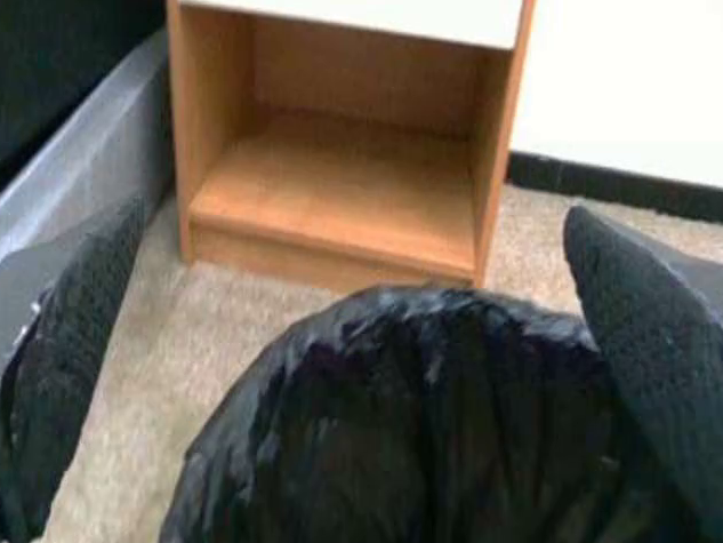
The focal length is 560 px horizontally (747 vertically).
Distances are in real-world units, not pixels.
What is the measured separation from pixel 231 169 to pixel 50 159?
0.996 feet

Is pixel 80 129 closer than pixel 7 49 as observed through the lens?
No

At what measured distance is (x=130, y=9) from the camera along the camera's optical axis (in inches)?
26.46

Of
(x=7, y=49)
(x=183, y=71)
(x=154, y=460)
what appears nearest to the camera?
(x=7, y=49)

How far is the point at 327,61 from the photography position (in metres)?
0.93

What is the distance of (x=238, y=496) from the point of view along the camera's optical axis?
0.771 ft

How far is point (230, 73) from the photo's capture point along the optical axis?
80.8 cm

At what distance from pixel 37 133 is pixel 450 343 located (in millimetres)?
443

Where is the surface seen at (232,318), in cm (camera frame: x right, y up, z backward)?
(-16.3, -4.3, -68.8)

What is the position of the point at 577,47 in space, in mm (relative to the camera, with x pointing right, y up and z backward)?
(328, 258, -869)

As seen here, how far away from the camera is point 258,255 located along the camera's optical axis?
29.31 inches

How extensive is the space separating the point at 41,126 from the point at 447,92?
0.62m

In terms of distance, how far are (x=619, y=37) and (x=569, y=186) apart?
0.20 metres

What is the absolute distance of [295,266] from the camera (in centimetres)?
74.4

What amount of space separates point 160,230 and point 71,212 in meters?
0.26

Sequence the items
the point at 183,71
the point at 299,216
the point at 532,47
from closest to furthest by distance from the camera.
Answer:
the point at 183,71 < the point at 299,216 < the point at 532,47

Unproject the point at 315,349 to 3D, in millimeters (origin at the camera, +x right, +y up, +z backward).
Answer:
(-23, -28, -269)

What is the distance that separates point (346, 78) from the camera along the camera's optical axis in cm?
93.7

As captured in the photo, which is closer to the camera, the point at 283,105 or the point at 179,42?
the point at 179,42

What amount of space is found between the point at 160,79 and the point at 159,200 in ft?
0.50

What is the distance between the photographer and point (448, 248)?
2.400 feet

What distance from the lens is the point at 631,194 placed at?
37.59 inches

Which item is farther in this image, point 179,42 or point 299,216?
point 299,216
